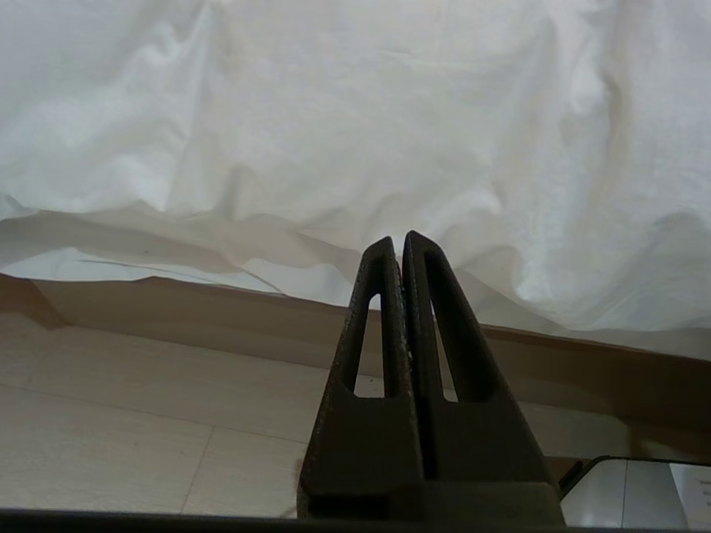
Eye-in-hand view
Q1. what depth is the duvet @ (356, 119) at
Tell me briefly.
A1. Around 33.5cm.

Q2. what depth is the spot at pixel (592, 221) at
Tell me briefly.
A2. Around 32.6cm.

Q3. what depth is the spot at pixel (78, 196) at
Tell me briefly.
A3. Around 40.1cm.

Q4. what depth is the spot at pixel (155, 485) at
Tell me briefly.
A4. Around 69.4cm.

